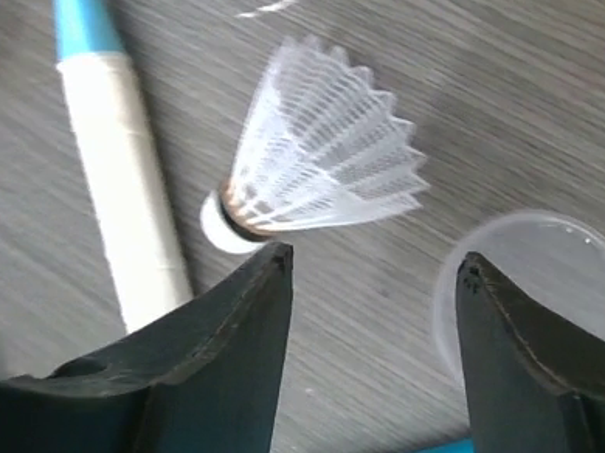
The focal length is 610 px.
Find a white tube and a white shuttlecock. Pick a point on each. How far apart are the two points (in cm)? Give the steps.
White tube: pixel (106, 107), depth: about 22.3 cm
White shuttlecock: pixel (312, 180), depth: about 17.3 cm
Difference across the image: about 8.7 cm
Depth difference = 22.3 - 17.3 = 5.0 cm
Distance = sqrt(difference across the image^2 + depth difference^2) = sqrt(8.7^2 + 5.0^2) = 10.0 cm
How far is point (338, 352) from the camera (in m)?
0.230
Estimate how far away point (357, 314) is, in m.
0.226
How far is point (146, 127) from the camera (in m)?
0.233
